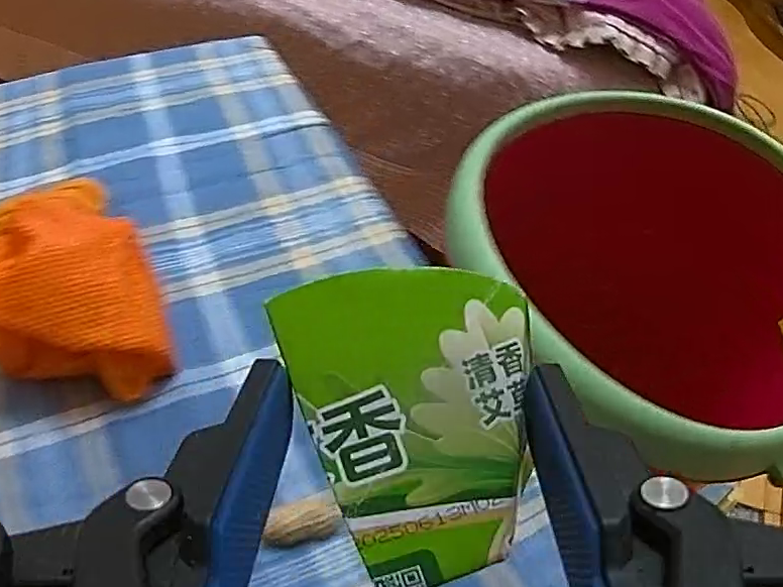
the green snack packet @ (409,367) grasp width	4.1 cm
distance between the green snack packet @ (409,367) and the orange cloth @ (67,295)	15.0 cm
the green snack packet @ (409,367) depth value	11.5 cm
